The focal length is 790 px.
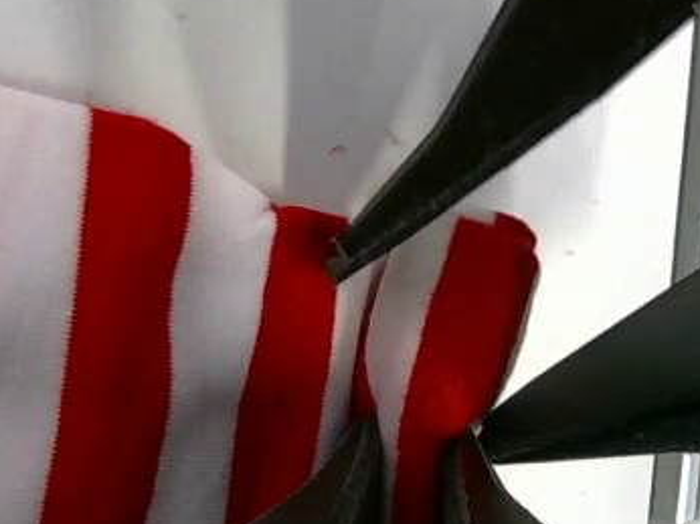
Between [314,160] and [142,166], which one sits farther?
[314,160]

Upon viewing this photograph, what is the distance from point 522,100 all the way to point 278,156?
2.56 inches

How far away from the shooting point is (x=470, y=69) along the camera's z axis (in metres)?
0.10

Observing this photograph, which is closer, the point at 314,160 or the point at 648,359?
the point at 648,359

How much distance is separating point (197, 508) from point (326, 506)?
0.04 m

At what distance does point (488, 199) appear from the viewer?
0.18 metres

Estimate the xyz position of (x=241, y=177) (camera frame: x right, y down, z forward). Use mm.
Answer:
(-18, -14, 144)

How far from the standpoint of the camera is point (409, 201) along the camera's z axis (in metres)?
0.11

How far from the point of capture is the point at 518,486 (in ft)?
0.63

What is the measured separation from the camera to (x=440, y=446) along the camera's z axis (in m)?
0.13

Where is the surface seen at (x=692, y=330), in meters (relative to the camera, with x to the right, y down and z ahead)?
(0.053, 0.010, 0.117)

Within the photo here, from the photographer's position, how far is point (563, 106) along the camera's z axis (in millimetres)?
90

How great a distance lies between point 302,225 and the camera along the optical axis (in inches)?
5.65

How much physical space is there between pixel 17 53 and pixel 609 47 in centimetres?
8.5

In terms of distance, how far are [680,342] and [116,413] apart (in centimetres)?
8.9

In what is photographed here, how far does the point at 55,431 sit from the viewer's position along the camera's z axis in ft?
0.40

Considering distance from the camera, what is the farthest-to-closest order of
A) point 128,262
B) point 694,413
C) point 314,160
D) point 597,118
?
point 597,118 > point 314,160 > point 128,262 > point 694,413

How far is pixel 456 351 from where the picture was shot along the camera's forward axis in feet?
0.44

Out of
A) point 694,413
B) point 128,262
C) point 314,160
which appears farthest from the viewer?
point 314,160

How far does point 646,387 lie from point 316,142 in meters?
0.08

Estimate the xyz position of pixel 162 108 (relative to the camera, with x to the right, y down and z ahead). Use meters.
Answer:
(-0.030, -0.024, 0.135)

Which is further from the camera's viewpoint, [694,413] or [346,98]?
[346,98]

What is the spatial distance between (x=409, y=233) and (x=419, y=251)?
0.02 metres
